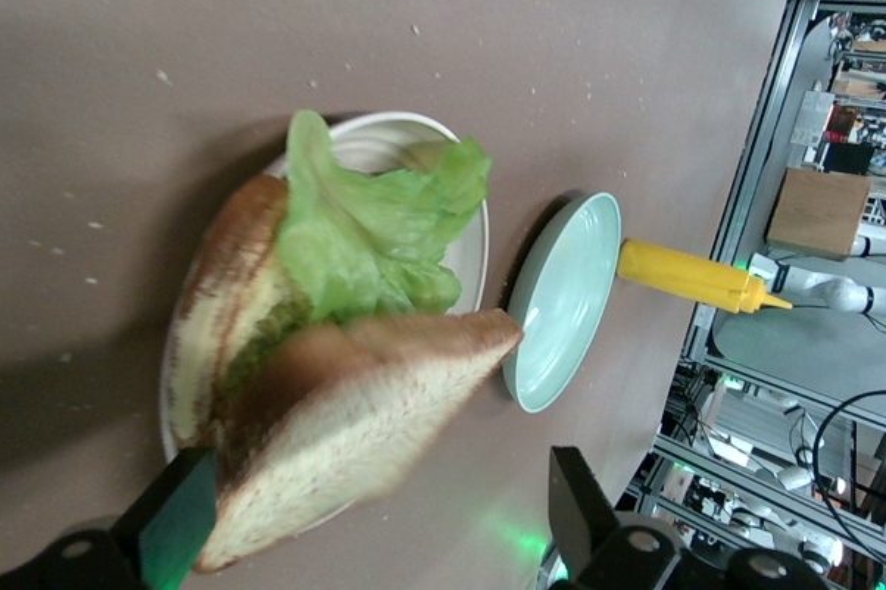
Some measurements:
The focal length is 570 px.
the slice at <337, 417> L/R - Left
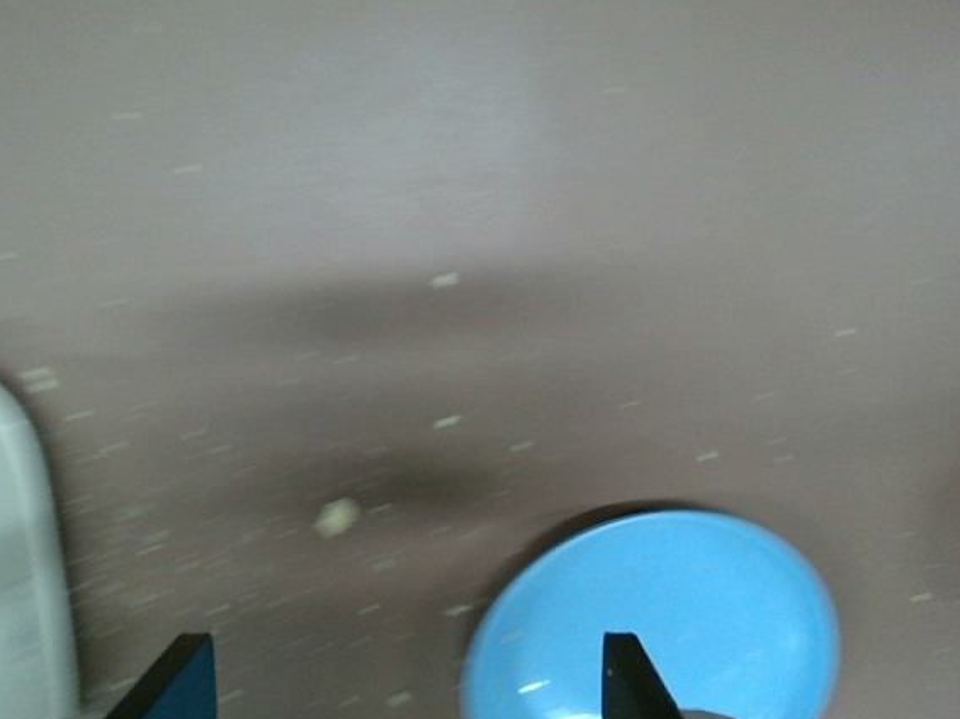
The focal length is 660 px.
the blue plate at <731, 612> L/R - Right
